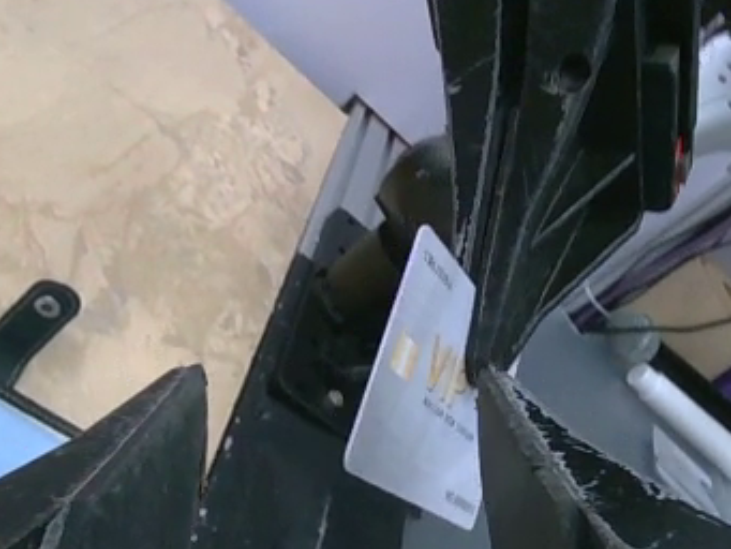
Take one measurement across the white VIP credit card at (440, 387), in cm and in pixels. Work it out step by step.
Real span ≈ 5.3 cm
Opposite edges: (405, 500), (473, 288)
Span in pixels = √((473 − 405)² + (500 − 288)²) = 223 px
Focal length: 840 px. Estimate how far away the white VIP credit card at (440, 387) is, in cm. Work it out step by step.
Depth = focal length × real span ÷ span in pixels = 840 × 5.3 ÷ 223 = 20.0 cm
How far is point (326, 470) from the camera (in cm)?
43.3
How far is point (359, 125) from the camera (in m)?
0.737
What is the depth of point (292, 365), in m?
0.459
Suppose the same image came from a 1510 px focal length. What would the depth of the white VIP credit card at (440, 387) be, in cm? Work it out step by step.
Depth = focal length × real span ÷ span in pixels = 1510 × 5.3 ÷ 223 = 35.9 cm
